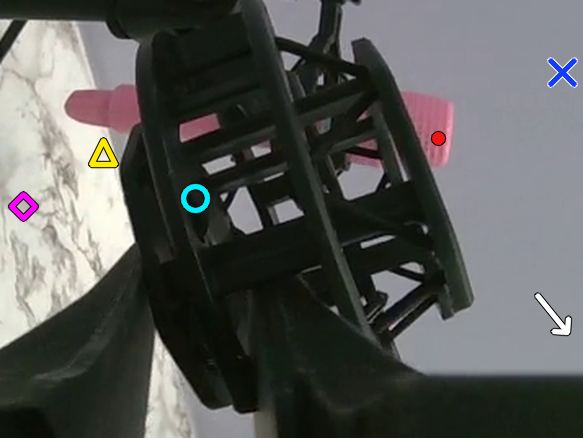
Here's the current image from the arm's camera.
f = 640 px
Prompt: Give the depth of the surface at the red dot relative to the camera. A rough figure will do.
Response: 347 millimeters

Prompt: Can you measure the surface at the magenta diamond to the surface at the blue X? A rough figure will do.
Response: 446 millimeters

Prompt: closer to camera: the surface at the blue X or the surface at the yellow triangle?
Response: the surface at the blue X

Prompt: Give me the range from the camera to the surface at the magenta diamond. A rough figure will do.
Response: 521 millimeters

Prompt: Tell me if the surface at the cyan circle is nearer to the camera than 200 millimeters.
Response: yes

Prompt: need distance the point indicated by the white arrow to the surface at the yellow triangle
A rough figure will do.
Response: 512 millimeters

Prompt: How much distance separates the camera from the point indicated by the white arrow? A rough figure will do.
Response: 690 millimeters

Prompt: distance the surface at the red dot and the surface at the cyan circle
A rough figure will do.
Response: 243 millimeters

